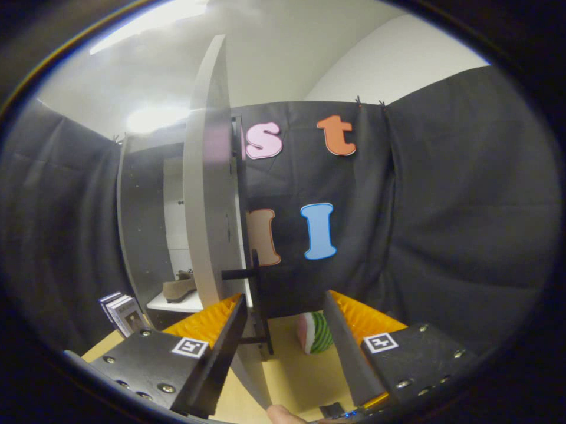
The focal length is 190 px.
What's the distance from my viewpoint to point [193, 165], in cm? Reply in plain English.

The estimated depth of point [193, 165] from the camera is 13.8 cm.

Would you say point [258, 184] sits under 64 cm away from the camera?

no

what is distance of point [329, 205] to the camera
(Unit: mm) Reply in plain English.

Relative to the camera, point [329, 205] sits at a depth of 896 mm.

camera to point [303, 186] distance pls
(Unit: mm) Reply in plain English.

Along the camera's viewing axis, point [303, 186] is 901 mm out.

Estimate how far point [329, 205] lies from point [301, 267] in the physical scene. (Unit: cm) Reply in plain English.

Between point [301, 267] and point [329, 205], the distance is 37.2 cm.

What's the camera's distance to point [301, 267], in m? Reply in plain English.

Relative to the camera, point [301, 267] sits at a depth of 0.912 m.

